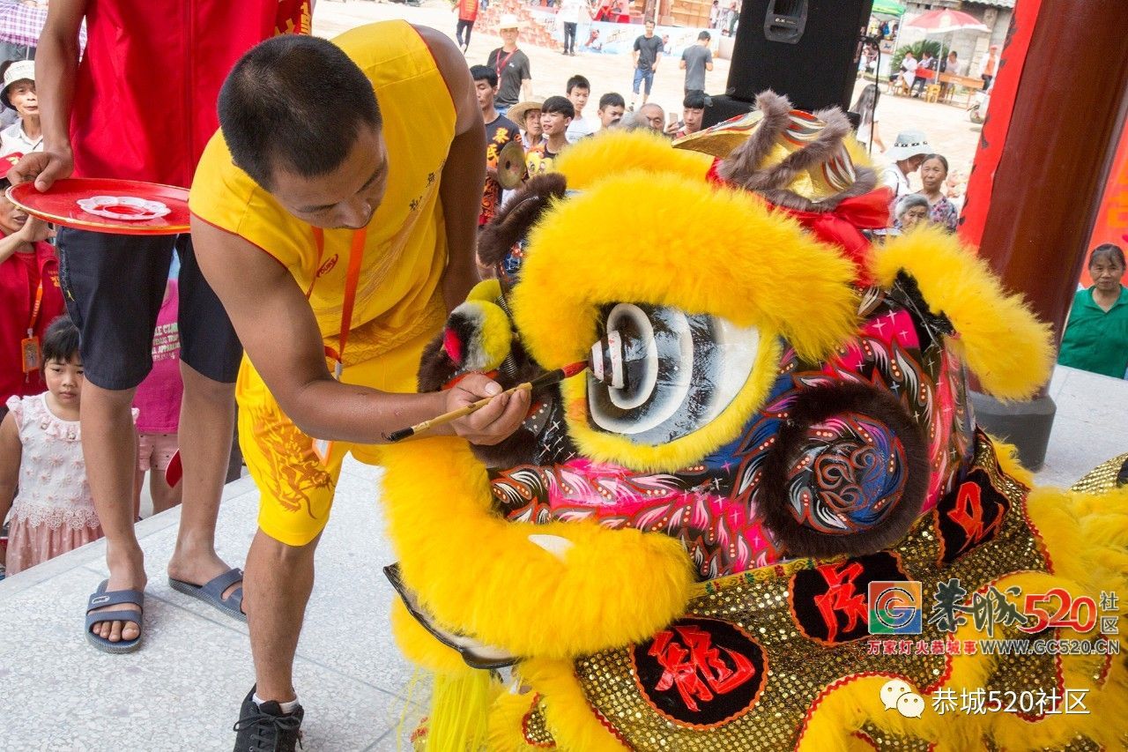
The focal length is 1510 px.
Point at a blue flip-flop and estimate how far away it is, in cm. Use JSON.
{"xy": [217, 593], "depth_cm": 307.7}
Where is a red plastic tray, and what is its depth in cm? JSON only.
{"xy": [93, 186], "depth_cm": 287.4}
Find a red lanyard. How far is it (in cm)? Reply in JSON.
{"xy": [349, 288], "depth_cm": 245.1}
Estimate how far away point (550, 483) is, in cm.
225.6
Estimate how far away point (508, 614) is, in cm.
215.5
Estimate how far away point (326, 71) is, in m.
2.202
